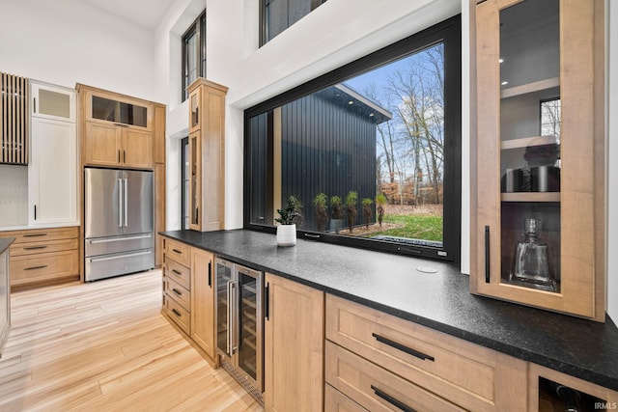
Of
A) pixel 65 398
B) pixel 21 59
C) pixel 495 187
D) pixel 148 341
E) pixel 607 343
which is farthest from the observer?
pixel 21 59

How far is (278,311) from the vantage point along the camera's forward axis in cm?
127

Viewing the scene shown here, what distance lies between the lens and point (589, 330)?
0.70 meters

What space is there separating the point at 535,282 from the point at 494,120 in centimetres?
58

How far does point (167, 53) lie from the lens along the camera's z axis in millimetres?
4211

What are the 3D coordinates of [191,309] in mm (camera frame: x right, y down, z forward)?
(-954, 841, 2053)

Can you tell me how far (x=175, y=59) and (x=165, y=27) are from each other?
0.58 m

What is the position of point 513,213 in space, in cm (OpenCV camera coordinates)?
(73, 3, 90)

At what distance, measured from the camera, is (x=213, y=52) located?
3031 mm

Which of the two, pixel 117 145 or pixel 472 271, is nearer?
pixel 472 271

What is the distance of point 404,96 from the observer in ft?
5.48

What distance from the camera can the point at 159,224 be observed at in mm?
4211

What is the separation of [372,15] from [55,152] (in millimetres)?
4309

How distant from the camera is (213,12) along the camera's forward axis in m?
3.01

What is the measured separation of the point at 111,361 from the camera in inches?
73.8

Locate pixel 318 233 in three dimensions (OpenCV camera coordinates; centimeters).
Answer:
(8, 23, 216)

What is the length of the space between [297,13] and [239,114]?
116 centimetres

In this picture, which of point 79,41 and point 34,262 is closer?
point 34,262

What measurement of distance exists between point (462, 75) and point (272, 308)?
1519 millimetres

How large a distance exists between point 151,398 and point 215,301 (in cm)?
63

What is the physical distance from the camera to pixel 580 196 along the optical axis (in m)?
0.74

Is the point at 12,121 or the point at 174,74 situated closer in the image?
the point at 12,121

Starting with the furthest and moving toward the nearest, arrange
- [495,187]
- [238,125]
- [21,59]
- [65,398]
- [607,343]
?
[21,59]
[238,125]
[65,398]
[495,187]
[607,343]
